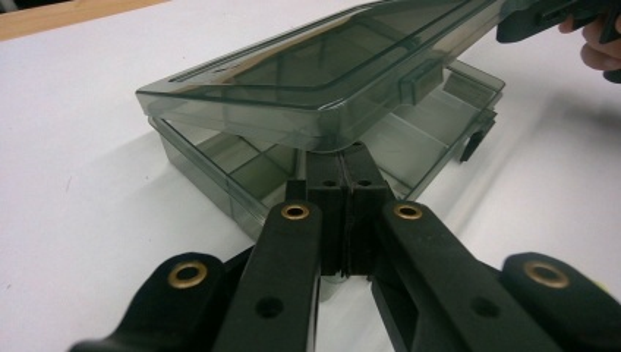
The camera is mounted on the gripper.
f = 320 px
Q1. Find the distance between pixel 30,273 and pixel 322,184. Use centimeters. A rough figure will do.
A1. 15 centimeters

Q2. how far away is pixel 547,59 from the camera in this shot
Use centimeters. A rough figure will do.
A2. 36 centimeters

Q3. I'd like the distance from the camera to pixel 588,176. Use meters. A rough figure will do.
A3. 0.23 meters

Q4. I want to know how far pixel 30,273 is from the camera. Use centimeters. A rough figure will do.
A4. 14 centimeters

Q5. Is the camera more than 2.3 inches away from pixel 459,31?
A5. yes

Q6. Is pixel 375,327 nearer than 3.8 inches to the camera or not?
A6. no

